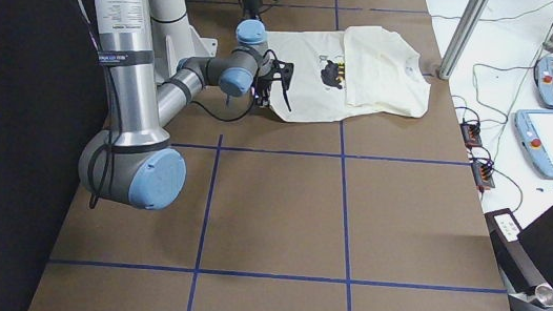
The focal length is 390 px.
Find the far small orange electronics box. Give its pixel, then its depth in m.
(470, 131), 1.382 m
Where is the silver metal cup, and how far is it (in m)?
(545, 292), 1.068 m
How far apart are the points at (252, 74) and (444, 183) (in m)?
0.671
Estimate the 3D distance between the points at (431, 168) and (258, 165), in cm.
54.1
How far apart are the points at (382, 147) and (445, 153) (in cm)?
20.1
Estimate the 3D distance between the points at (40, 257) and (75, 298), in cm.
18.1
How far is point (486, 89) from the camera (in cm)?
155.5
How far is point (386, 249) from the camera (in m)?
1.058
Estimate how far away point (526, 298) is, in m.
1.064
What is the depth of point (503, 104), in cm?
150.9
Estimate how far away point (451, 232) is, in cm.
108.5
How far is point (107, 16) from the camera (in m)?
0.620
